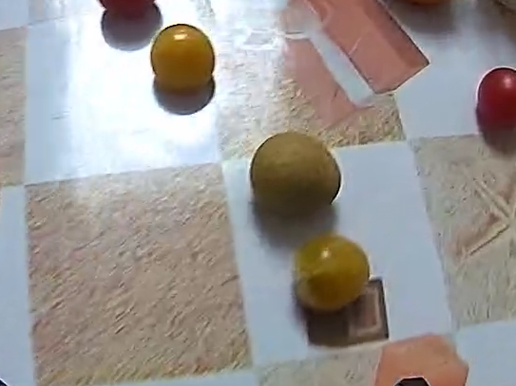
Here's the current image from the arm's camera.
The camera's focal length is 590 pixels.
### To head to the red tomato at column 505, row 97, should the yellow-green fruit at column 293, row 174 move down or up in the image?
Up.

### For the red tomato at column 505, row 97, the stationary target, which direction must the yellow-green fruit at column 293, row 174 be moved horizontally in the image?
Right.

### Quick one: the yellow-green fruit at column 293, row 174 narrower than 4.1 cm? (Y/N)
Y.

